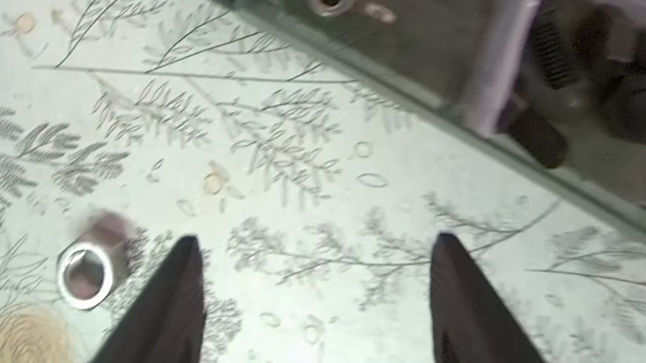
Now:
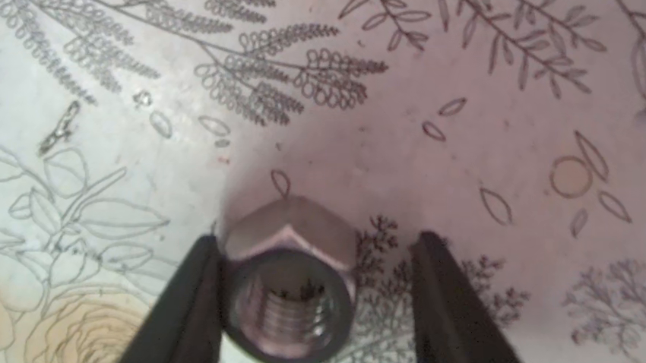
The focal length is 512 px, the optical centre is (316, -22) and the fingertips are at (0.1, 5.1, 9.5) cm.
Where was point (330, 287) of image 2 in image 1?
[103, 264]
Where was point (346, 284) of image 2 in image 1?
[110, 261]
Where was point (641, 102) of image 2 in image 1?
[231, 141]
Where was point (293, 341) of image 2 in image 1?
[90, 295]
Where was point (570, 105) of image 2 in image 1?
[204, 150]
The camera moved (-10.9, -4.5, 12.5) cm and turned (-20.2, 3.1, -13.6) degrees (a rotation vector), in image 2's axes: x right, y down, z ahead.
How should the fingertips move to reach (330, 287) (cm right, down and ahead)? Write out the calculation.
Match in image 1: (103, 264)
Lens distortion: small
Corrected for the turn = (103, 264) rotated by (20.2, -3.1, 13.6) degrees = (57, 10)
Parallax in y = 10 − 287 = -277 px
Pixels from centre = 10 − (-22) = 32 px
Depth = (focal length × move down − pixels from centre × move ahead) / parallax = (512 × (-4.5) − 32 × 12.5) / (-277) = (-2304 − 400) / (-277) = -2704 / (-277) = 9.8 cm
Right of the camera ≈ 0.3 cm
Down from the camera ≈ 5.5 cm
Offset = (right, down, depth) − fingertips = (0.3, 5.5, 9.8) − (0.1, 5.1, 9.5) = (0.2, 0.4, 0.3) cm
Would the fingertips close on that exact spot? yes
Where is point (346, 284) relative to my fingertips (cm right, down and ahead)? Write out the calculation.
Match in image 1: (110, 261)
Lens distortion: small
Corrected for the turn = (110, 261) rotated by (20.2, -3.1, 13.6) degrees = (64, 9)
Parallax in x = 64 − 346 = -282 px
Pixels from centre = 64 − 316 = -252 px
Depth = (focal length × move right − pixels from centre × move ahead) / parallax = (512 × (-10.9) − (-252) × 12.5) / (-282) = (-5580.8 − (-3150)) / (-282) = -2430.8 / (-282) = 8.6 cm
Right of the camera ≈ 0.5 cm
Down from the camera ≈ 4.8 cm
Offset = (right, down, depth) − fingertips = (0.5, 4.8, 8.6) − (0.1, 5.1, 9.5) = (0.4, -0.3, -0.9) cm
Would the fingertips close on that exact spot? yes
